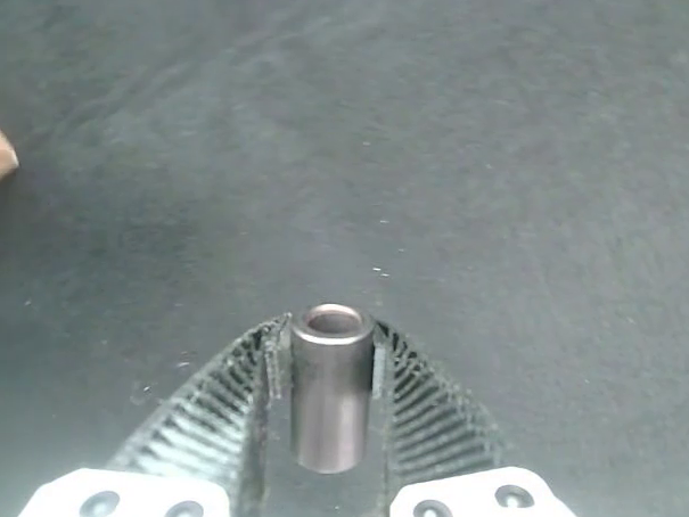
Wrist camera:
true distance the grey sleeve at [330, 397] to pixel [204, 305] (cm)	11.4
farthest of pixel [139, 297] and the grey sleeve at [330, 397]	pixel [139, 297]
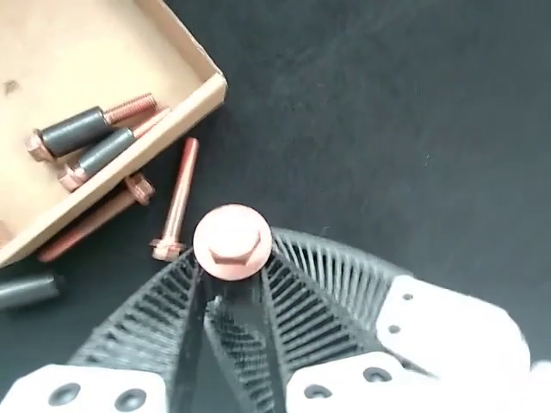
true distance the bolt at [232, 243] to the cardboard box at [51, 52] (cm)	17.4
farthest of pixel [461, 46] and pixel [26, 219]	pixel [461, 46]
